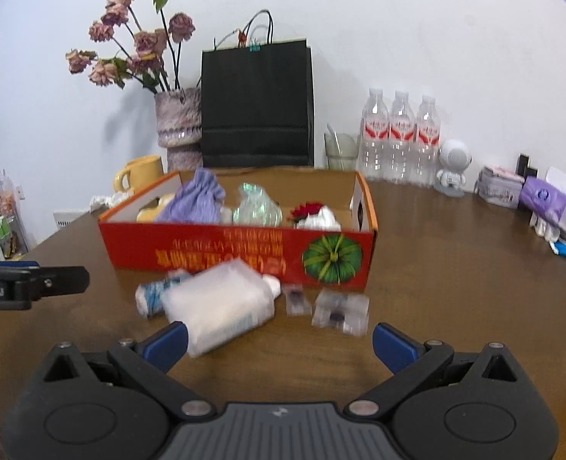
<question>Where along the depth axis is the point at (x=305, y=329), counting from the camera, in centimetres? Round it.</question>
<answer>I'd estimate 24 cm.</answer>
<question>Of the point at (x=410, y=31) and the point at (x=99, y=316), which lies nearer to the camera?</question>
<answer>Pretty sure it's the point at (x=99, y=316).</answer>
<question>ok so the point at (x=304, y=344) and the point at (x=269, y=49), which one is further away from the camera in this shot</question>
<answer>The point at (x=269, y=49) sits farther back.</answer>
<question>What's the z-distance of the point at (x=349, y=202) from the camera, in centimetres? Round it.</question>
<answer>The point at (x=349, y=202) sits about 48 cm away.</answer>
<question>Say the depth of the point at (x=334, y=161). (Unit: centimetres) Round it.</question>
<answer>66 cm from the camera.</answer>
